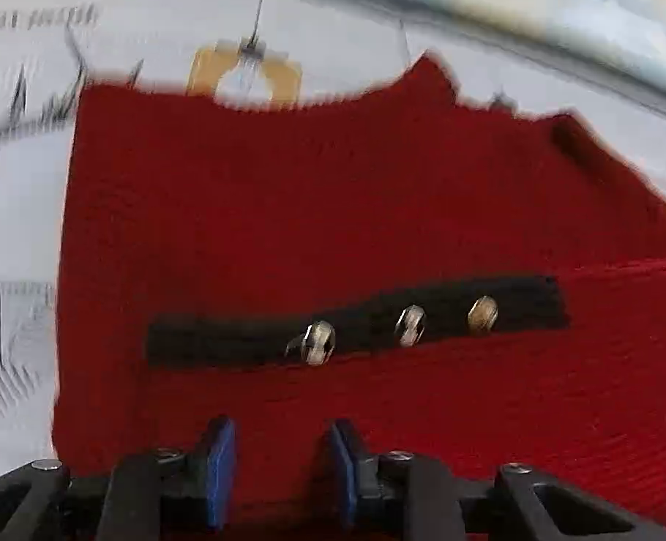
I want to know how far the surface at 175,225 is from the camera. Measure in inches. 7.0 inches
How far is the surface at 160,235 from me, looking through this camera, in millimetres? 175 millimetres
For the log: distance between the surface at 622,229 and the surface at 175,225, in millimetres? 252 millimetres
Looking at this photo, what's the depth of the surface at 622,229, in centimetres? 29.1 centimetres
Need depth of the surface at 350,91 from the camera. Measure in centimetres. 30.1 centimetres
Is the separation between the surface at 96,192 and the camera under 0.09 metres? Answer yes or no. no
